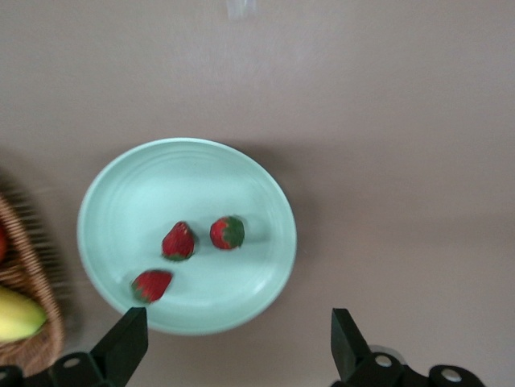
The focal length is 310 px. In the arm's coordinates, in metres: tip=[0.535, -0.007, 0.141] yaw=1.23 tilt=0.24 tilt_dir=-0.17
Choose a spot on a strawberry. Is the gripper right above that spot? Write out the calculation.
Strawberry: pixel (228, 231)
Going straight down, the gripper lands at: (242, 212)
Error right in the image ≈ -0.013 m
Error up in the image ≈ -0.007 m
Image right, in the arm's axes = (cos(yaw), sin(yaw)) = (cos(1.23), sin(1.23)) = (0.334, 0.942)
Image up, in the arm's axes = (-sin(yaw), cos(yaw)) = (-0.942, 0.334)
Move = error right * image right + error up * image up = -0.013 * (0.334, 0.942) + (-0.007) * (-0.942, 0.334) = (0.002, -0.015) m
New position = tip + move = (0.535, -0.007) + (0.002, -0.015) = (0.537, -0.022) m
Distance to move = sqrt(0.002^2 + (-0.015)^2) = 0.015 m
Lined up (within 0.02 m)? 0.015 < 0.02, so yes
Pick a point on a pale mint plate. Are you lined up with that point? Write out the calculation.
Pale mint plate: pixel (166, 181)
Going straight down, the gripper lands at: (242, 212)
Error right in the image ≈ -0.069 m
Error up in the image ≈ 0.034 m
Image right, in the arm's axes = (cos(yaw), sin(yaw)) = (cos(1.23), sin(1.23)) = (0.334, 0.942)
Image up, in the arm's axes = (-sin(yaw), cos(yaw)) = (-0.942, 0.334)
Move = error right * image right + error up * image up = -0.069 * (0.334, 0.942) + 0.034 * (-0.942, 0.334) = (-0.055, -0.054) m
New position = tip + move = (0.535, -0.007) + (-0.055, -0.054) = (0.480, -0.061) m
Distance to move = sqrt((-0.055)^2 + (-0.054)^2) = 0.077 m
Lined up (within 0.02 m)? 0.077 >= 0.02, so no
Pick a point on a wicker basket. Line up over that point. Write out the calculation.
Wicker basket: pixel (22, 273)
Going straight down, the gripper lands at: (242, 212)
Error right in the image ≈ -0.216 m
Error up in the image ≈ -0.051 m
Image right, in the arm's axes = (cos(yaw), sin(yaw)) = (cos(1.23), sin(1.23)) = (0.334, 0.942)
Image up, in the arm's axes = (-sin(yaw), cos(yaw)) = (-0.942, 0.334)
Move = error right * image right + error up * image up = -0.216 * (0.334, 0.942) + (-0.051) * (-0.942, 0.334) = (-0.024, -0.221) m
New position = tip + move = (0.535, -0.007) + (-0.024, -0.221) = (0.511, -0.228) m
Distance to move = sqrt((-0.024)^2 + (-0.221)^2) = 0.222 m
Lined up before the move (within 0.02 m)? 0.222 >= 0.02, so no
